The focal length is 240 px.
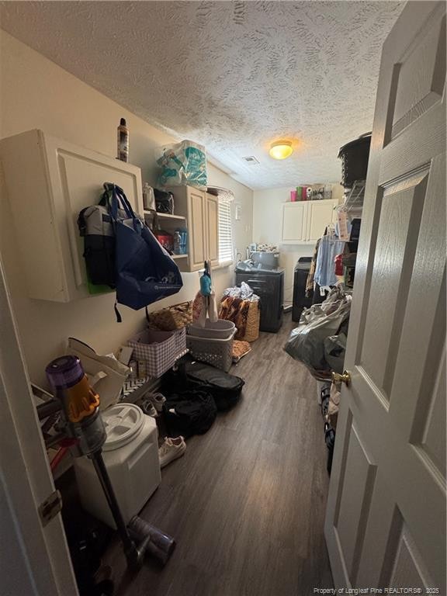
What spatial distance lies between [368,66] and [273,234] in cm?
343

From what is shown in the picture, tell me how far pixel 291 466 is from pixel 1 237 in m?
2.16

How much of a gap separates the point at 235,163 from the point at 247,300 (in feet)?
5.94

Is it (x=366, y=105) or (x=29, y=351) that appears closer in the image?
(x=29, y=351)

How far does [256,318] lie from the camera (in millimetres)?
3568

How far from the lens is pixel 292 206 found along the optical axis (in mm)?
4262

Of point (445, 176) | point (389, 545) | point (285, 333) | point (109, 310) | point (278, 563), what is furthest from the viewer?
point (285, 333)

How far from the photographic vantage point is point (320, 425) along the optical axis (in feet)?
6.42

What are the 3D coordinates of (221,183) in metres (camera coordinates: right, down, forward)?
(-0.03, -1.60, 3.34)

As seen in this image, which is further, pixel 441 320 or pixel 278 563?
pixel 278 563

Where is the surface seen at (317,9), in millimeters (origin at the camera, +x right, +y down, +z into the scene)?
(387, -1194, 987)

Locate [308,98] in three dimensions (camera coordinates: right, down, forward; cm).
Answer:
(58, -136, 163)

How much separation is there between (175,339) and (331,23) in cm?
207

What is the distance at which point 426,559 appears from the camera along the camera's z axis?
480mm

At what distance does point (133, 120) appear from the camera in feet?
6.04

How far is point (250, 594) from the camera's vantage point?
3.40ft

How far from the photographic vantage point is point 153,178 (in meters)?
2.10

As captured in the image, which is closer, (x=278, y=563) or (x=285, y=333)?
(x=278, y=563)

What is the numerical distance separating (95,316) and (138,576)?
4.55 feet

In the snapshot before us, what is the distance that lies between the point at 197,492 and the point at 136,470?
1.42ft

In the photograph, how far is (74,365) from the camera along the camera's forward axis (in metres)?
0.79

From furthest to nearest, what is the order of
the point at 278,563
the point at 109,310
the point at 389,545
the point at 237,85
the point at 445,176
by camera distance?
the point at 109,310, the point at 237,85, the point at 278,563, the point at 389,545, the point at 445,176

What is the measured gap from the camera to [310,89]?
153 centimetres
